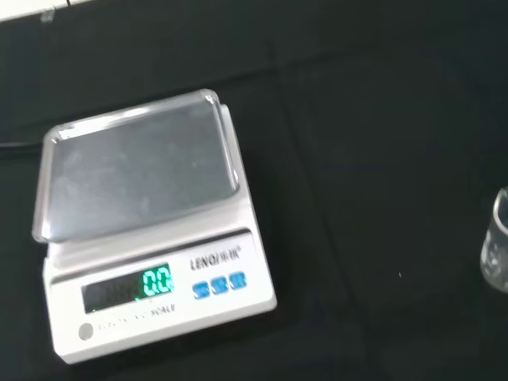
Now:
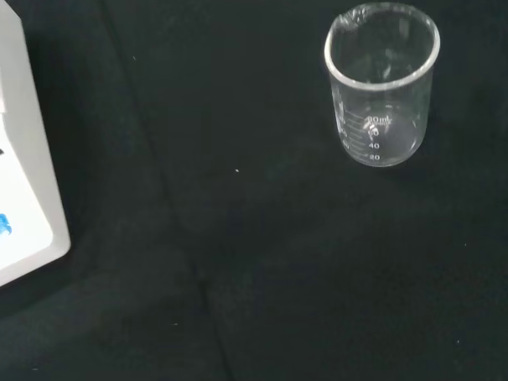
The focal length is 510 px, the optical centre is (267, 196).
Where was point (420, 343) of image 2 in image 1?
out of view
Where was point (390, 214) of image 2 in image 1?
out of view
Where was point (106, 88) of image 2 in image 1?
[300, 197]
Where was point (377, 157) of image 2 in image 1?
out of view
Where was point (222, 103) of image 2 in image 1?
[388, 224]
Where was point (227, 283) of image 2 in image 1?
[393, 353]
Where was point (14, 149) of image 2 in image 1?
[257, 231]
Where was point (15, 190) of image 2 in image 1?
[253, 258]
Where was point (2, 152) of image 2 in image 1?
[249, 230]
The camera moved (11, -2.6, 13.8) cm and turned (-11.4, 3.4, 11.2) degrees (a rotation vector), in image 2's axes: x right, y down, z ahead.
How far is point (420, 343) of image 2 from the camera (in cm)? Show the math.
Match in image 1: out of view, so can't triangulate
Depth ≈ 24.9 cm
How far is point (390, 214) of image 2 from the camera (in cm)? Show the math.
Match in image 1: out of view, so can't triangulate
Depth ≈ 28.4 cm
